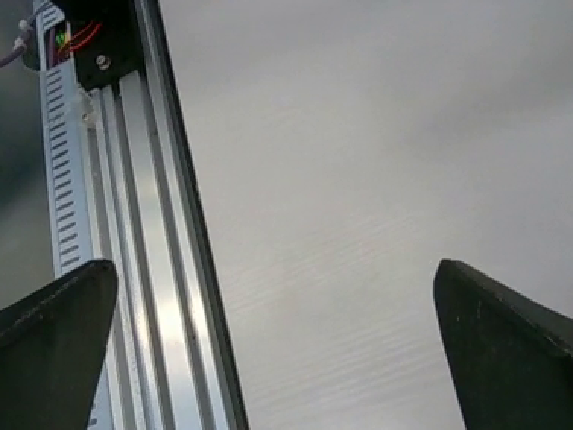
Q1. So how far away from us is the point at (190, 277) in this picture? Reply in plain English.
A1. 444 mm or so.

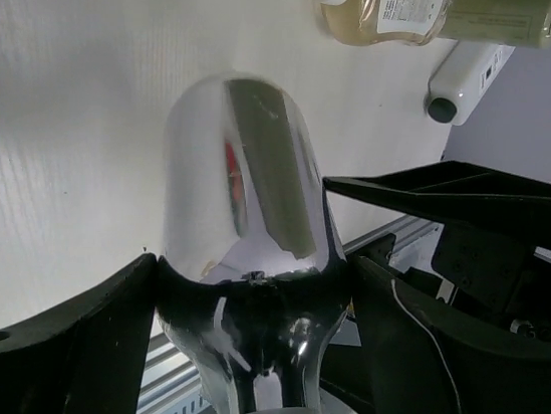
Q2. So how far away from us is the point at (524, 59) in this picture? Reply in plain English.
A2. 634 mm or so.

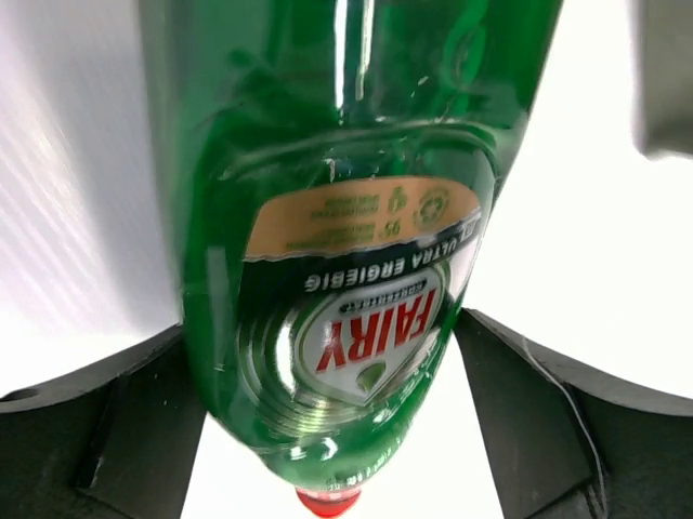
Q3. So how far away from us is the point at (630, 92) in this picture? Reply in plain English.
A3. 148 mm or so.

